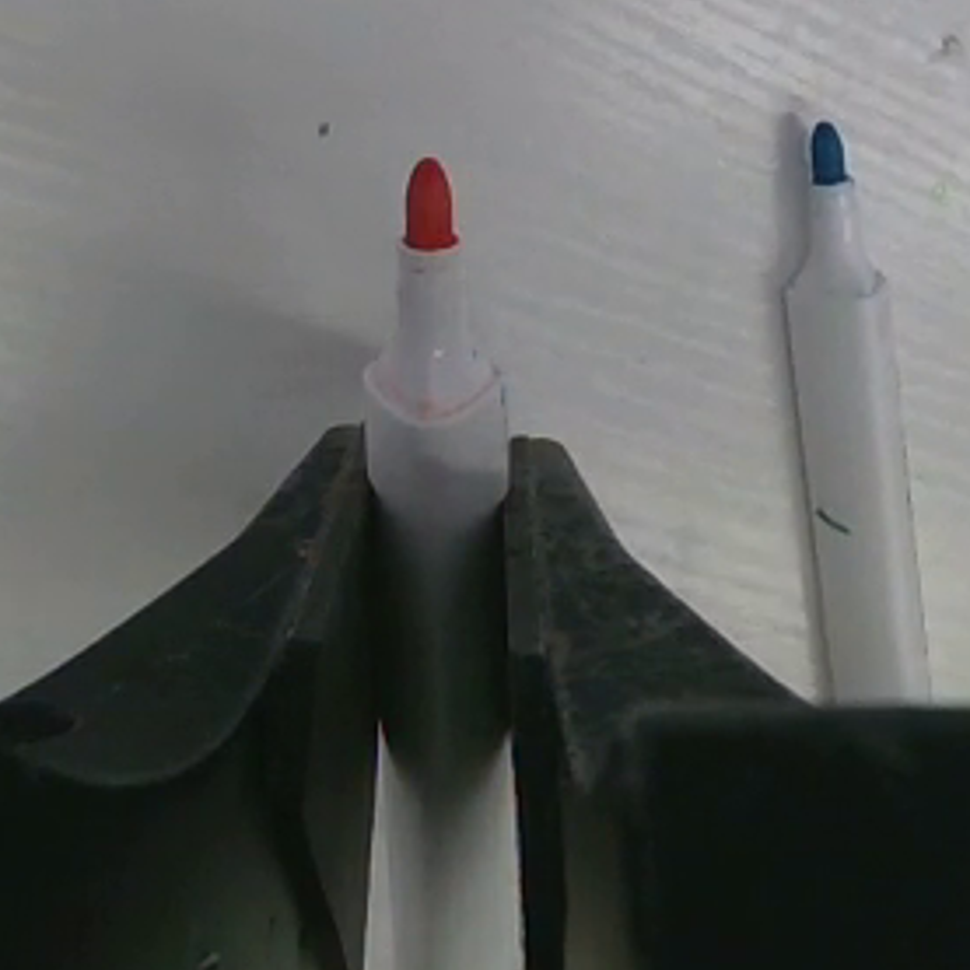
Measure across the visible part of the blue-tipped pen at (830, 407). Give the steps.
Real span ~ 1.3 cm
Endpoints: (793, 411), (898, 400)
Span in pixels = sqrt((898 - 793)**2 + (411 - 400)**2) = 106 px
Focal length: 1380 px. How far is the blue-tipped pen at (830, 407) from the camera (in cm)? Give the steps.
Depth = focal length * real span / span in pixels = 1380 * 1.3 / 106 = 16.9 cm
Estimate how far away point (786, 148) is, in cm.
16.8
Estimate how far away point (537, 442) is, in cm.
13.8
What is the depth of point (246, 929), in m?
0.067
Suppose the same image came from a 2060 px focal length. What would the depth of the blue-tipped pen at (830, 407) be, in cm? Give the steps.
Depth = focal length * real span / span in pixels = 2060 * 1.3 / 106 = 25.3 cm
